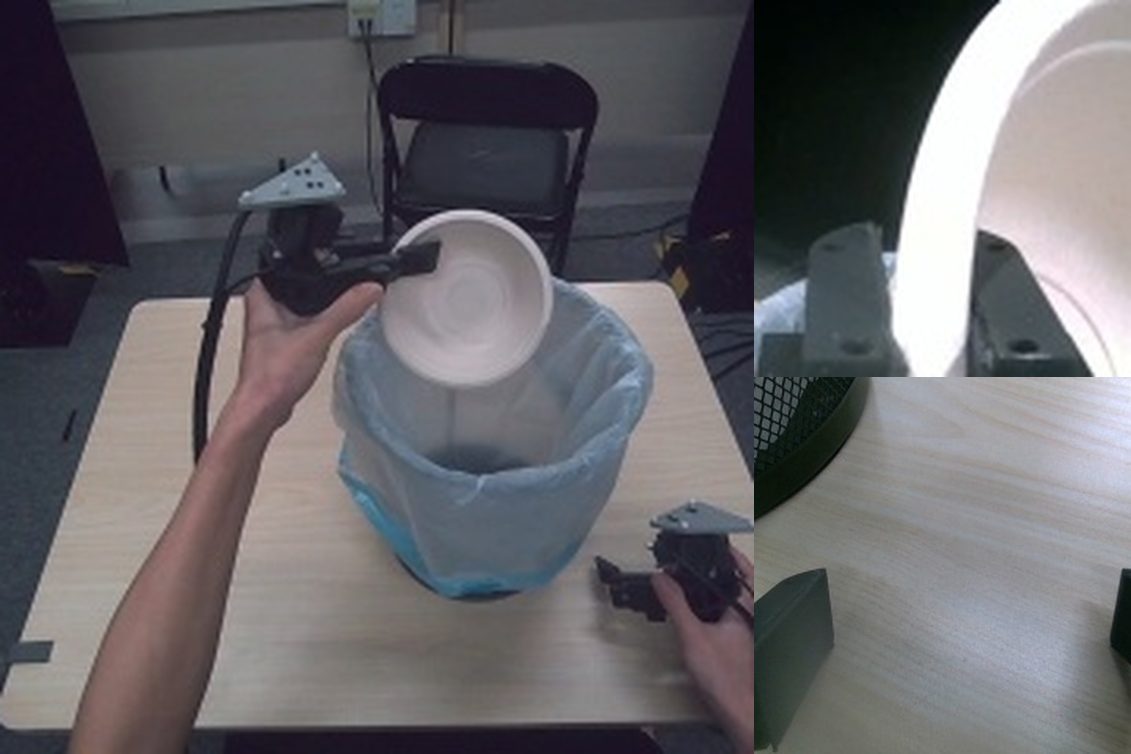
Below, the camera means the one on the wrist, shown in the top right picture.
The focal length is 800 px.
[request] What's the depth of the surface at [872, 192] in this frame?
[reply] Roughly 1489 mm.
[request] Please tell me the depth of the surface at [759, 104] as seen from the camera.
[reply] I'd say 1503 mm.
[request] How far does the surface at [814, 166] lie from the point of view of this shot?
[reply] It's 1517 mm away.
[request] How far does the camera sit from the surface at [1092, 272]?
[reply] Somewhere near 202 mm.
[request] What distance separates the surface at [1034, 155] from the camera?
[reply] Close to 186 mm.
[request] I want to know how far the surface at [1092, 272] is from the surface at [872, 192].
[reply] They're about 1299 mm apart.
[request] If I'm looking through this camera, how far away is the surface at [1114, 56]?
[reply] It's about 183 mm away.
